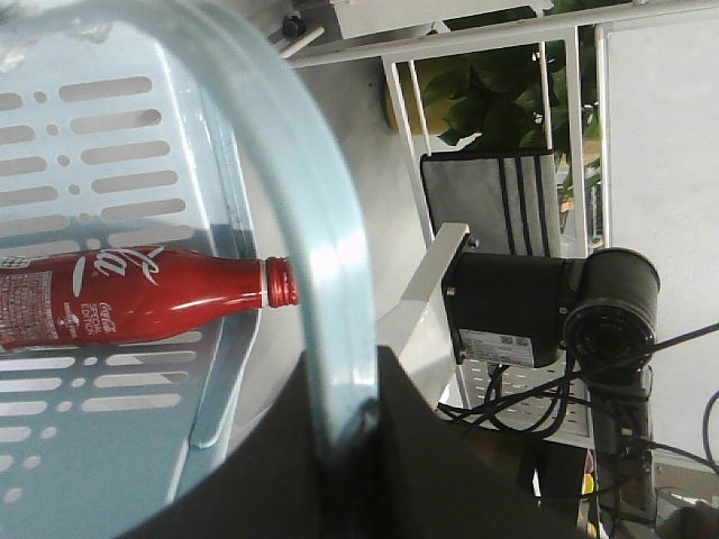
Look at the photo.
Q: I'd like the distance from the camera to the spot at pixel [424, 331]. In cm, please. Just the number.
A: 43.9
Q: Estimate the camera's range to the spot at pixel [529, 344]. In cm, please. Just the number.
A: 45.2
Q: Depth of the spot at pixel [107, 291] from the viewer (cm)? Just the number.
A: 27.5
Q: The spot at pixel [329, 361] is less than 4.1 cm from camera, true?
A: No
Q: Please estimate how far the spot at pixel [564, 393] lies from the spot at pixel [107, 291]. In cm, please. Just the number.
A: 36.3
